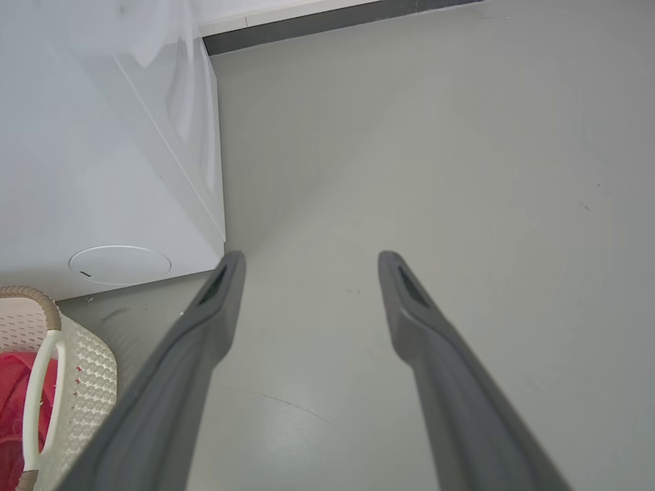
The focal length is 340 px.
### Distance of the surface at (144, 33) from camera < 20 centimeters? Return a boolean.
false

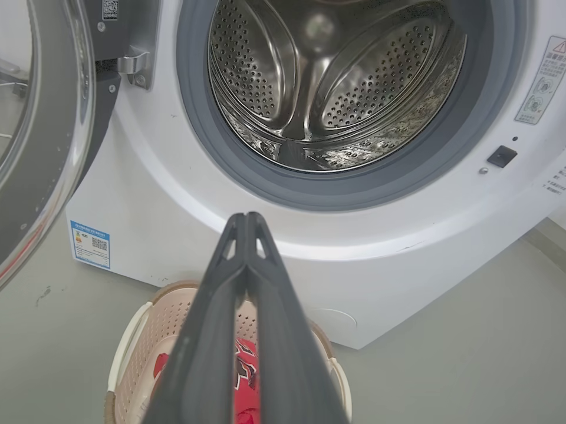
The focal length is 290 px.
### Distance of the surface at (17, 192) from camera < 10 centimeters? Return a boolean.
false

